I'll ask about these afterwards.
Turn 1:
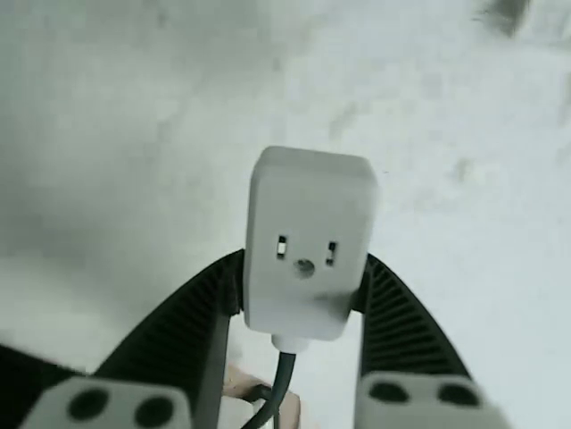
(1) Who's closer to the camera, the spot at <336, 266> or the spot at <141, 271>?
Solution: the spot at <336, 266>
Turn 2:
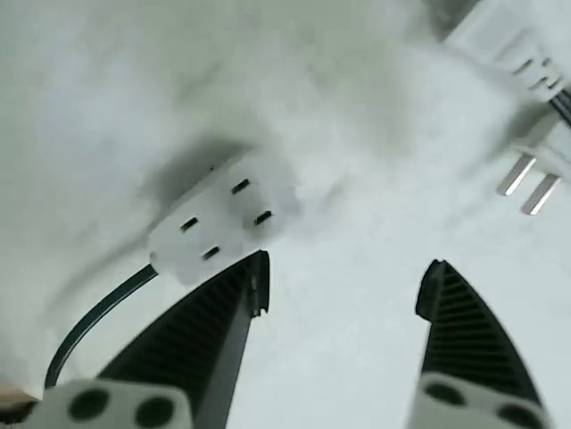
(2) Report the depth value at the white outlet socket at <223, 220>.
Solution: 15.5 cm
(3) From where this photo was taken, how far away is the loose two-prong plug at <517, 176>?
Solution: 14.8 cm
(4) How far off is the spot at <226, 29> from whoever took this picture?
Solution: 12.9 cm
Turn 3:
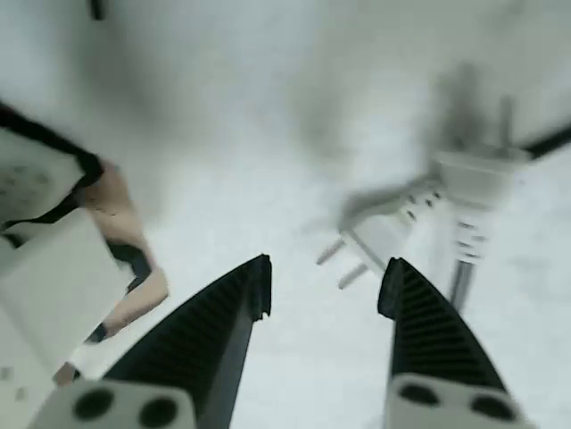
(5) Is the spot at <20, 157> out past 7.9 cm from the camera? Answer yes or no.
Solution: yes
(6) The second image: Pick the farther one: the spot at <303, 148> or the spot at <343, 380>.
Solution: the spot at <343, 380>
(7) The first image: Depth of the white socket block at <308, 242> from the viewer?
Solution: 10.8 cm
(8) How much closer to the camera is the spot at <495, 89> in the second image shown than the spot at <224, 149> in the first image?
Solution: 6.7 cm
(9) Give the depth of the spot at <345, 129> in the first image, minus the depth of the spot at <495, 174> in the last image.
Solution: 5.5 cm
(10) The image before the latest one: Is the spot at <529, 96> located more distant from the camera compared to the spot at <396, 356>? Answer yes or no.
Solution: no
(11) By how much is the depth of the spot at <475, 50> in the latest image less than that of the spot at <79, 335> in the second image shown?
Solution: 4.1 cm
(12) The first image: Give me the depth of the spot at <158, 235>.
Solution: 22.9 cm
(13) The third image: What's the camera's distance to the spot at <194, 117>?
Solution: 16.2 cm
